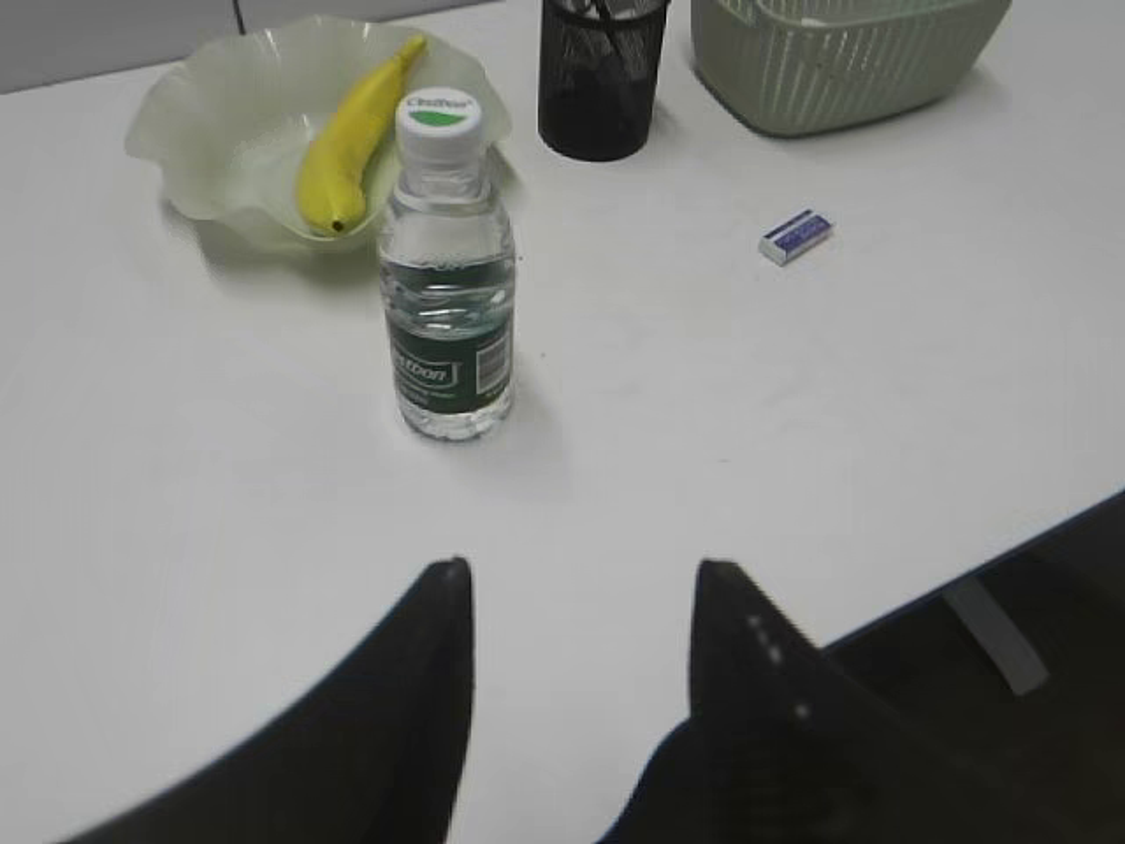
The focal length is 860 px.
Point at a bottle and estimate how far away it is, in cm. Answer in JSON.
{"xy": [447, 250], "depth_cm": 33.6}
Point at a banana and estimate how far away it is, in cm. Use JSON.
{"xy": [329, 180], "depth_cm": 46.9}
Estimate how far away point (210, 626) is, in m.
0.360
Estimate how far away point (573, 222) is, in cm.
54.1
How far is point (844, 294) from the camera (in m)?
0.511
